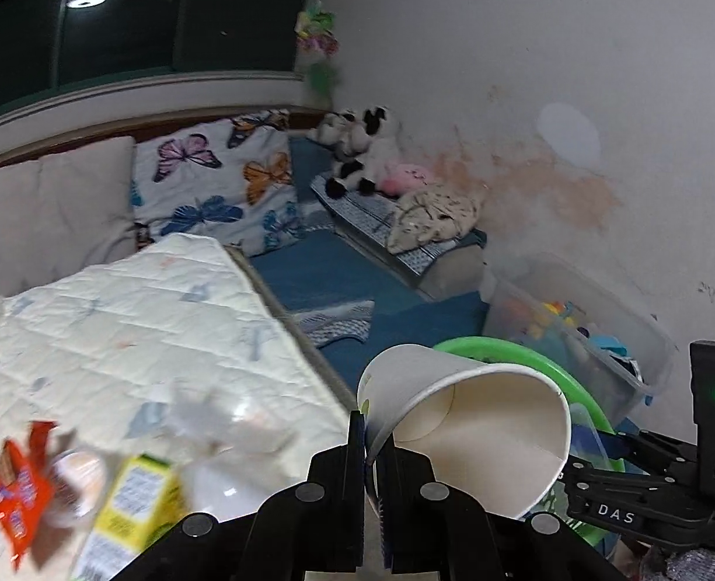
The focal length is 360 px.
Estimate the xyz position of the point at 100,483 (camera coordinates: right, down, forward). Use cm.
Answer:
(-17.8, 12.4, 17.2)

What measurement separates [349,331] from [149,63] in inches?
69.21

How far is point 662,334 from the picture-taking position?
64.4cm

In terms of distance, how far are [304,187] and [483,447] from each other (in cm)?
132.8

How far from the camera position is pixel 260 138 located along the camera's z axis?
43.22 inches

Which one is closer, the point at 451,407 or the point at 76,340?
the point at 451,407

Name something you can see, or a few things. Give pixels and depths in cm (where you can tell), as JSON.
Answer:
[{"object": "dark window", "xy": [131, 35]}, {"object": "stained white wall", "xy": [569, 187], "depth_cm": 81.5}, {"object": "quilted bed", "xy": [73, 344], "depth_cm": 31.3}]

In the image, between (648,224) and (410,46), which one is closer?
(648,224)

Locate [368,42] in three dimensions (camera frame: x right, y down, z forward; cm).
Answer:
(3.9, -108.6, 129.9)

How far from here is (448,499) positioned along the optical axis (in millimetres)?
70

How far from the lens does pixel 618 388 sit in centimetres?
52.5

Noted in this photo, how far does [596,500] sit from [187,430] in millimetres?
298

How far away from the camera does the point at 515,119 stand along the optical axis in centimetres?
89.7

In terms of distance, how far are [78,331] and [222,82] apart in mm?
1727

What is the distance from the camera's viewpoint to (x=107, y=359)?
0.307 metres

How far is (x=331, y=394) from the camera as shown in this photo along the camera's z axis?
0.323 metres

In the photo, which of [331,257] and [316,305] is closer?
[316,305]

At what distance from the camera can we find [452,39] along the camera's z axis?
976 millimetres
